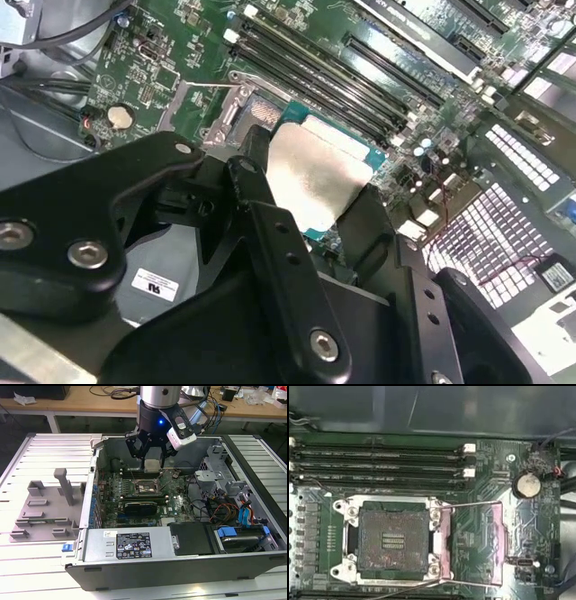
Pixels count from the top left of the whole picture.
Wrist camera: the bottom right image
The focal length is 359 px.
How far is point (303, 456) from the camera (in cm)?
30.2
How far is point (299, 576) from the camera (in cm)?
30.3
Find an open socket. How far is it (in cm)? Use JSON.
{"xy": [390, 540], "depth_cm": 30.2}
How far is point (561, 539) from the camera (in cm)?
32.2
